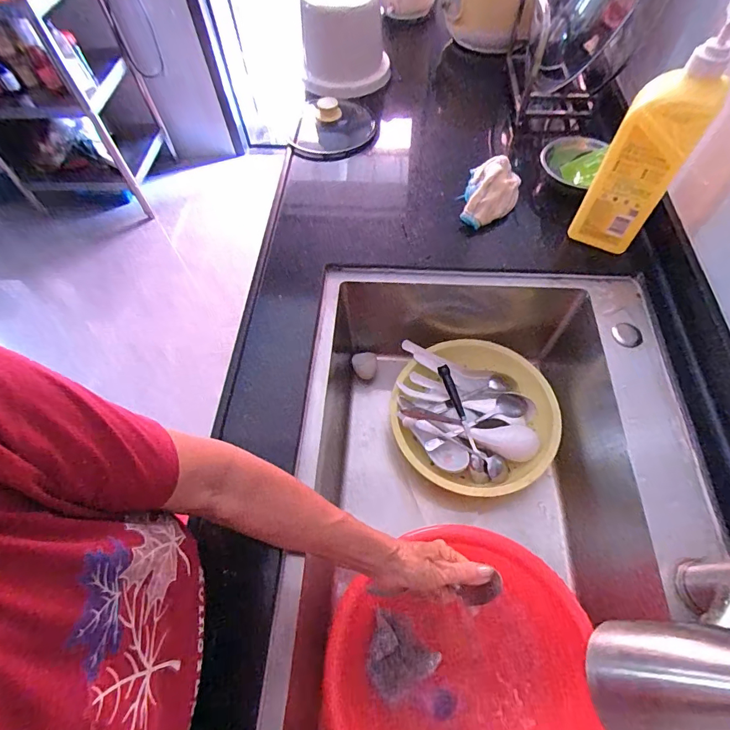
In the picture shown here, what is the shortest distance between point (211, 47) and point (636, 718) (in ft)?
7.219

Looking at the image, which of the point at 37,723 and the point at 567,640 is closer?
the point at 37,723

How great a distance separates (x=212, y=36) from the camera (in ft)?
5.374

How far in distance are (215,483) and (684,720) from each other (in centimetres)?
31.9

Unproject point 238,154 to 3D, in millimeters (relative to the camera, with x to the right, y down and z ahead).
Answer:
(-628, -1040, 2058)

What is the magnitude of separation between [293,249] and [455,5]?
678 millimetres

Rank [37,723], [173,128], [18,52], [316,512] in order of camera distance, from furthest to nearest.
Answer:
1. [173,128]
2. [18,52]
3. [316,512]
4. [37,723]

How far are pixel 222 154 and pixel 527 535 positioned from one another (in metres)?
2.132

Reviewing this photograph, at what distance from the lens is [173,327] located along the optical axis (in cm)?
154.9

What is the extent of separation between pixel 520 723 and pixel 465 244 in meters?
0.609

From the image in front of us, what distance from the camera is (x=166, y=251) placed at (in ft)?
5.939

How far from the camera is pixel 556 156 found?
2.293 feet

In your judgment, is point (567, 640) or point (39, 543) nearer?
point (39, 543)

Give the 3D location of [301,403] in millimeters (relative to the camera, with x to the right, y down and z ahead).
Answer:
(-80, 48, 518)

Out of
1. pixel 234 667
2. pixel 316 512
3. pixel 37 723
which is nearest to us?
pixel 37 723

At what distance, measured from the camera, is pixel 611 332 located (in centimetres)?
55.0

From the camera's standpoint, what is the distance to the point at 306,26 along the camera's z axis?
0.812 metres

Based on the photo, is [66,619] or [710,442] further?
[710,442]

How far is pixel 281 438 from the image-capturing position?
0.492 metres

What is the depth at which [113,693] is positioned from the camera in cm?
24.2

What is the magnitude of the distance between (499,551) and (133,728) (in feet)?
1.352

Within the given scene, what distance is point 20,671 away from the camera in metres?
0.191

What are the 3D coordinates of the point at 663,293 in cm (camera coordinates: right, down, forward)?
(40.3, -9.6, 56.3)
